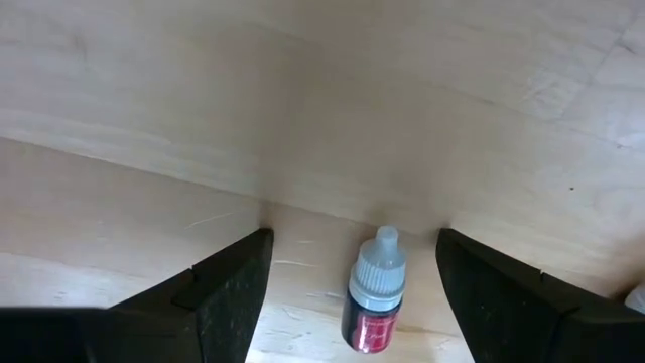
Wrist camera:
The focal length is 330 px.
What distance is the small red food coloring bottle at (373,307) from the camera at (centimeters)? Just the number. 9.7
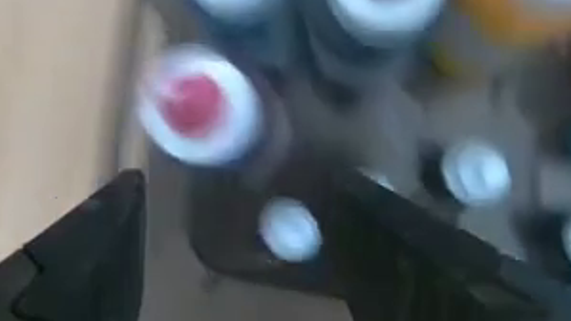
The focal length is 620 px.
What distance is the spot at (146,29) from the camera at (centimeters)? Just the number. 25.0
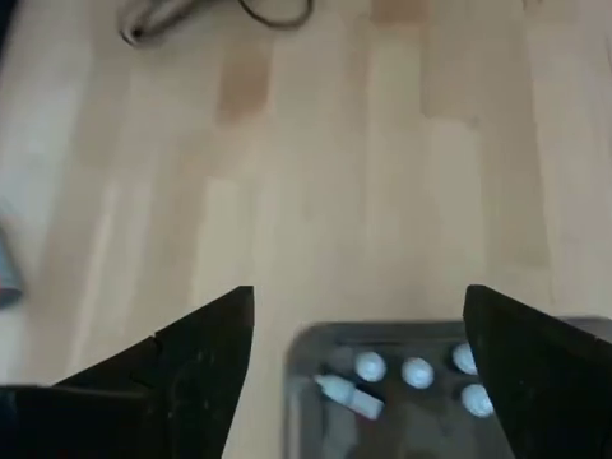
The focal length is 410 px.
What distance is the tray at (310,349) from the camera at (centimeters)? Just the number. 31.4
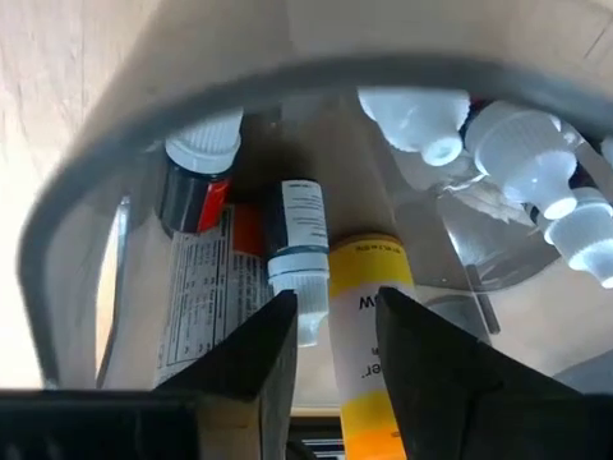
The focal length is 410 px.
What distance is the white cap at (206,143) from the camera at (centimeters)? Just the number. 9.7
